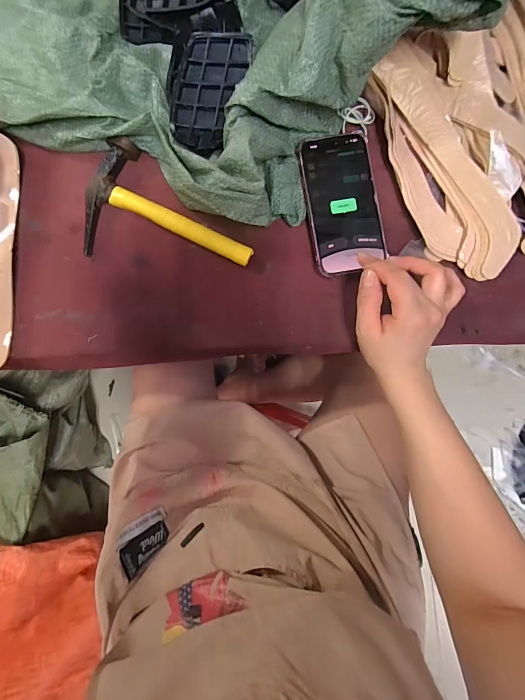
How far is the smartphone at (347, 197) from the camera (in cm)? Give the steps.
Edges: (329, 136), (355, 272)
True size parallel to the image plane ~ 14.6 cm
Size in pixels = sqrt((355 - 329)**2 + (272 - 136)**2) = 138 px
Focal length ~ 350 px
Depth = focal length * true size / size in pixels = 350 * 14.6 / 138 = 37.0 cm
